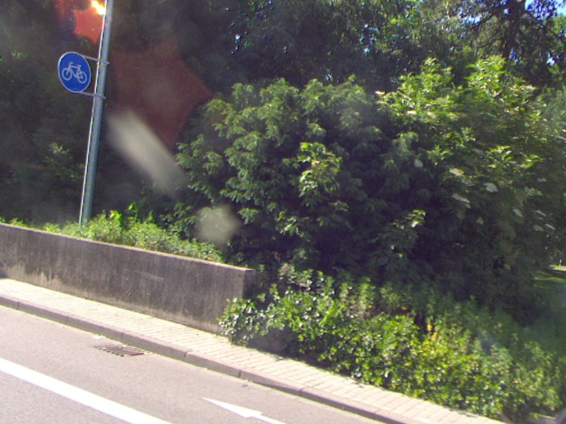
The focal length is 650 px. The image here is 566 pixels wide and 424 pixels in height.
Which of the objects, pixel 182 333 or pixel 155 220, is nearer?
pixel 182 333

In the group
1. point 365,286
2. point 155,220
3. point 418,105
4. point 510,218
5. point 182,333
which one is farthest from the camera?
point 155,220

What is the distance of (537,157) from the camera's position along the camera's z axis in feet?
31.7

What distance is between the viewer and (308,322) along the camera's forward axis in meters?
7.32

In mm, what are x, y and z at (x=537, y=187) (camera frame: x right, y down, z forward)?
(3731, -337, 9474)

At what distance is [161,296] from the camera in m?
8.67

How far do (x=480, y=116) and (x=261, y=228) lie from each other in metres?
3.65

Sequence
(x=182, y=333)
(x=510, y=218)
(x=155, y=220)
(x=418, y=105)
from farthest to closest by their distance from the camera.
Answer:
(x=155, y=220) → (x=418, y=105) → (x=510, y=218) → (x=182, y=333)

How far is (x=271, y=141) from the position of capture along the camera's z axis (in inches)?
350

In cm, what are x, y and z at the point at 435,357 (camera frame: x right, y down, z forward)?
(158, 146, 666)

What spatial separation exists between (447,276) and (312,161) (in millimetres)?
2830

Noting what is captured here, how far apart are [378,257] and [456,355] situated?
2.36 metres

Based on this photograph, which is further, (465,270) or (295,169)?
(465,270)

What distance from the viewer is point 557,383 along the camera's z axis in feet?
21.3

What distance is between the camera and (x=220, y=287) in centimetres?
817

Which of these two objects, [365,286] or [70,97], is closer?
[365,286]

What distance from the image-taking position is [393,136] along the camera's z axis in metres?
9.12

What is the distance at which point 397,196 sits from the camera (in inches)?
349

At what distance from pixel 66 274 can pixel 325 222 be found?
421 cm

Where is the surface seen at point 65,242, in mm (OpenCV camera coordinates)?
(-3273, 453, 9845)

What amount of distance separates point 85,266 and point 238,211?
240 centimetres

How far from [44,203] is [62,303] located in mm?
3705

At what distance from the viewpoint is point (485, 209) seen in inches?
353
